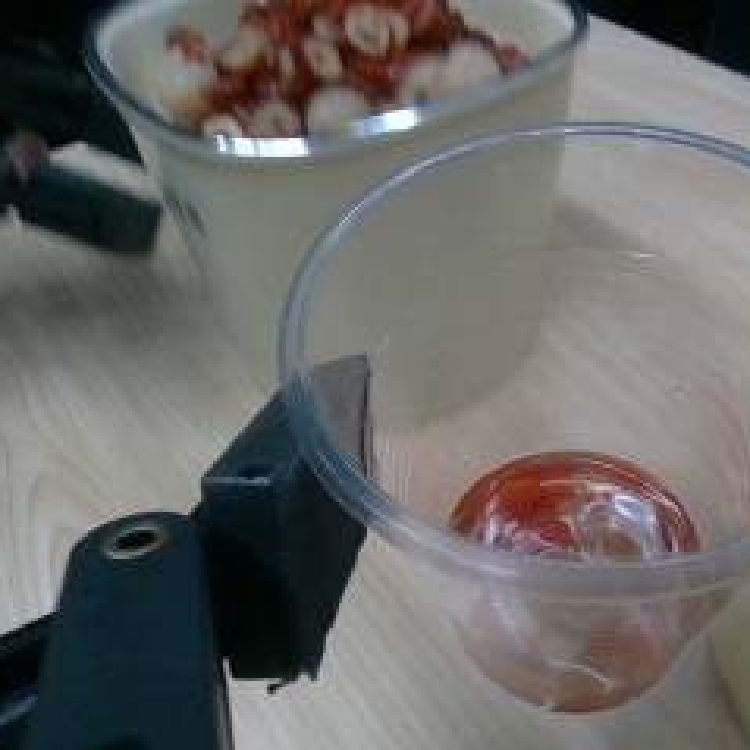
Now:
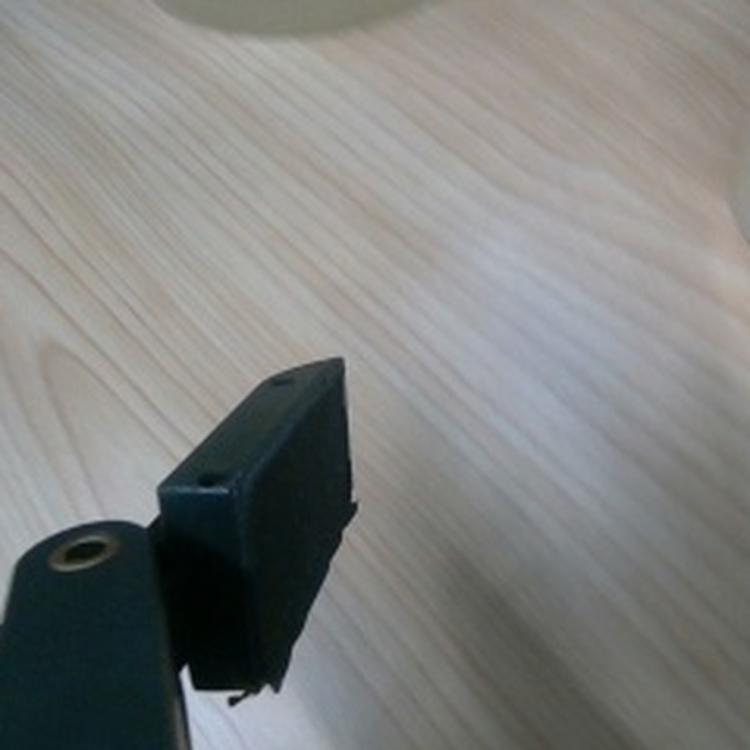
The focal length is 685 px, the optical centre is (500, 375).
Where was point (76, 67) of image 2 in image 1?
[192, 446]
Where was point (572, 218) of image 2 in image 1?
hidden
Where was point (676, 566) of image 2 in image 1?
out of view
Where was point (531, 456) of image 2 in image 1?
out of view
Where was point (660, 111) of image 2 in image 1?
hidden
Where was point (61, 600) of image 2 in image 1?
on the gripper
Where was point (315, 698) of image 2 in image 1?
out of view
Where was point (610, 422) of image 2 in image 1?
out of view
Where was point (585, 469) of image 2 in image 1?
out of view
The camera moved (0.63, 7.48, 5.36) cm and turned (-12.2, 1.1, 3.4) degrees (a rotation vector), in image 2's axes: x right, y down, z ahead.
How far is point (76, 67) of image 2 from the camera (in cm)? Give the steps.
Match in image 1: (192, 446)
Lens distortion: small
Corrected for the turn = (192, 446) rotated by (12.2, -1.1, -3.4) degrees = (177, 318)
Disparity in y = 318 − 67 = 251 px
Pixels from centre = 318 − 375 = -57 px
Depth = (focal length × move down − pixels from centre × move ahead) ÷ disparity = (685 × 7.48 − (-57) × 5.36) ÷ 251 = (5123.8 − (-305.52)) ÷ 251 = 5429.32 ÷ 251 = 21.6 cm
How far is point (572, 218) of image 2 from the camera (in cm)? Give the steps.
Match in image 1: hidden, so can't triangulate
Estimated depth ≈ 17.2 cm
